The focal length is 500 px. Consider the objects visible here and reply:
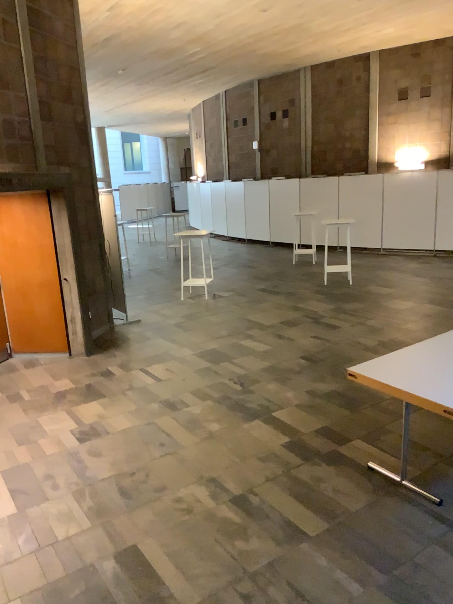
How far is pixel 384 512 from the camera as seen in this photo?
3.12m

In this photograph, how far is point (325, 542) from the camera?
2.89 meters

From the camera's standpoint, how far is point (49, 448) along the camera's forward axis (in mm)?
4059

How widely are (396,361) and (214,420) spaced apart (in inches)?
65.9

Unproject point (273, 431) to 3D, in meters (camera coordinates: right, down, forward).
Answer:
(0.40, 1.13, 4.14)

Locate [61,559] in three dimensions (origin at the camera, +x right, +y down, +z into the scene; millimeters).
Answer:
(-943, 1516, 2871)

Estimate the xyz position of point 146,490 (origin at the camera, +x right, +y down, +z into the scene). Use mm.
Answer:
(-547, 1349, 3449)

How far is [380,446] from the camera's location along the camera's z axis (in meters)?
3.83

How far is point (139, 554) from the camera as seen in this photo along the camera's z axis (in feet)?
9.47

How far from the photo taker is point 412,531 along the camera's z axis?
2943mm

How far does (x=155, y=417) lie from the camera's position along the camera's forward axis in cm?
451

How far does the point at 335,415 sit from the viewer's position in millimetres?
4344

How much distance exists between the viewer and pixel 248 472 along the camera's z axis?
3611 mm

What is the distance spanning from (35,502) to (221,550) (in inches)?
53.2

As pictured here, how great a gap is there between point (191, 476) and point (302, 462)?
0.82m
